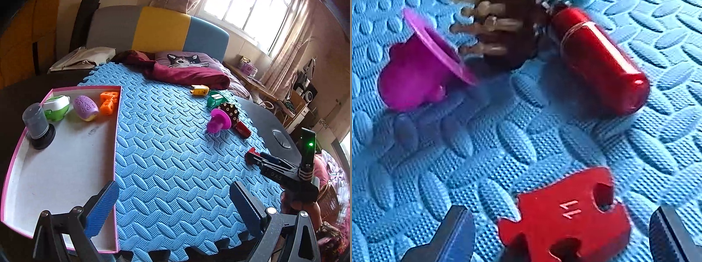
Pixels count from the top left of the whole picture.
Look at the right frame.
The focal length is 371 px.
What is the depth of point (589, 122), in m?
0.178
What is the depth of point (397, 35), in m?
0.254
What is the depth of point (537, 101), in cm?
19.0
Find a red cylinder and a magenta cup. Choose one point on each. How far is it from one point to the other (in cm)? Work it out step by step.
Red cylinder: pixel (600, 61), depth ≈ 17.2 cm
Magenta cup: pixel (416, 70), depth ≈ 17.6 cm
Offset in the image plane ≈ 9.1 cm
Depth offset = 17.6 - 17.2 = 0.4 cm
Straight-line distance = √(offset in the image plane² + depth offset²) = √(9.1² + 0.4²) = 9.1 cm
